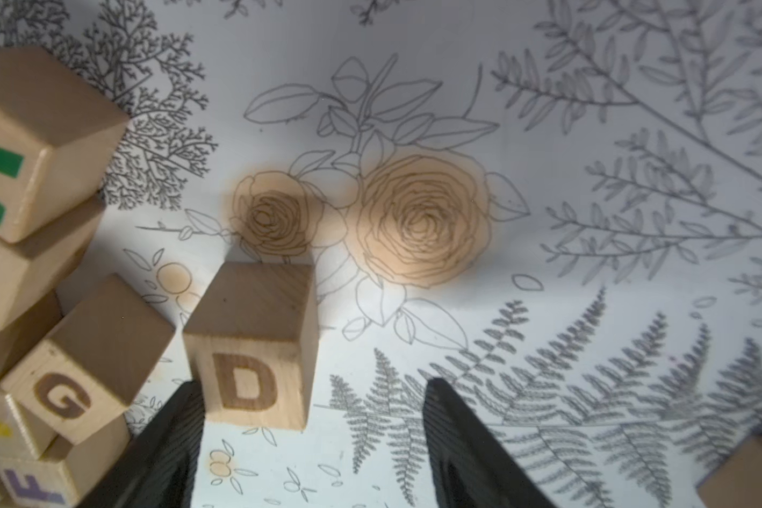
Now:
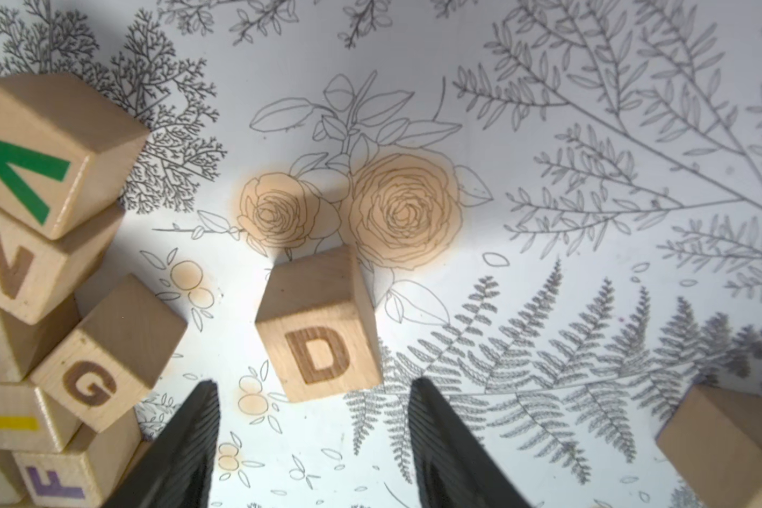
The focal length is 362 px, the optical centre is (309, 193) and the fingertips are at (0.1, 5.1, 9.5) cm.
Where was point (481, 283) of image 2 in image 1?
[508, 308]
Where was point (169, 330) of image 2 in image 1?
[154, 338]
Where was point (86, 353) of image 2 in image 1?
[57, 366]
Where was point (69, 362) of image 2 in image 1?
[39, 372]
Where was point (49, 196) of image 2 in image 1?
[3, 194]
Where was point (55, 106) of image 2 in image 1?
[7, 88]
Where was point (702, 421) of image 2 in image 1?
[755, 473]
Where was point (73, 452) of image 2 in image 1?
[50, 460]
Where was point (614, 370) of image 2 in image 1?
[656, 412]
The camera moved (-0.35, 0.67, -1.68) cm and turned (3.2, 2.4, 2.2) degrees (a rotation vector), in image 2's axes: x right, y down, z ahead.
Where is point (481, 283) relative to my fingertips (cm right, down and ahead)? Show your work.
In image 1: (508, 308)
Lens distortion: small
Corrected for the turn = (508, 308) rotated by (-3.2, -2.4, -2.2) degrees = (497, 320)
Disparity in y = 320 - 283 = 37 px
Pixels from centre = 320 - 193 = 127 px
Depth = (focal length × move down - pixels from centre × move ahead) / disparity = (362 × 0.67 - 127 × (-1.68)) / 37 = (242.54 - (-213.36)) / 37 = 455.9 / 37 = 12.3 cm
Right of the camera ≈ 5.9 cm
Down from the camera ≈ 2.9 cm
Offset = (right, down, depth) - fingertips = (5.9, 2.9, 12.3) - (0.1, 5.1, 9.5) = (5.8, -2.2, 2.8) cm
Would the fingertips close on that exact spot? no
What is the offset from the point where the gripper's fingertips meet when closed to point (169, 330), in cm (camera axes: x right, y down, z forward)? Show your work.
In image 1: (154, 338)
Lens distortion: small
Corrected for the turn = (154, 338) rotated by (-3.2, -2.4, -2.2) degrees = (138, 372)
Disparity in y = 372 - 330 = 42 px
Pixels from centre = 372 - 193 = 179 px
Depth = (focal length × move down - pixels from centre × move ahead) / disparity = (362 × 0.67 - 179 × (-1.68)) / 42 = (242.54 - (-300.72)) / 42 = 543.26 / 42 = 12.9 cm
Right of the camera ≈ -5.0 cm
Down from the camera ≈ 4.6 cm
Offset = (right, down, depth) - fingertips = (-5.0, 4.6, 12.9) - (0.1, 5.1, 9.5) = (-5.1, -0.5, 3.4) cm
Would the fingertips close on that exact spot? no
